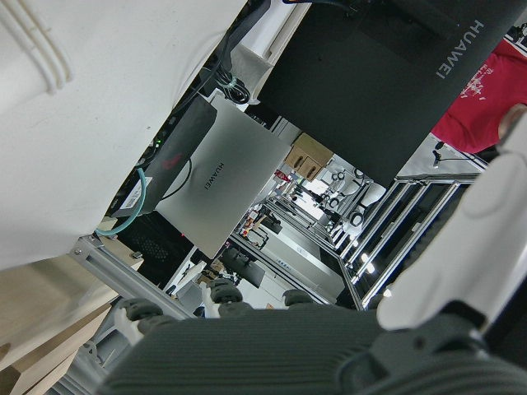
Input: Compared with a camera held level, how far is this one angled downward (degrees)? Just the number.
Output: 5
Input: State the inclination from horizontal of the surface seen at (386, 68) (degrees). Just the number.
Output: 89
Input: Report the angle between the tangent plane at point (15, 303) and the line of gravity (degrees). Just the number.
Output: 8
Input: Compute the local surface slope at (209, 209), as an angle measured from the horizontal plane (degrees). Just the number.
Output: 70
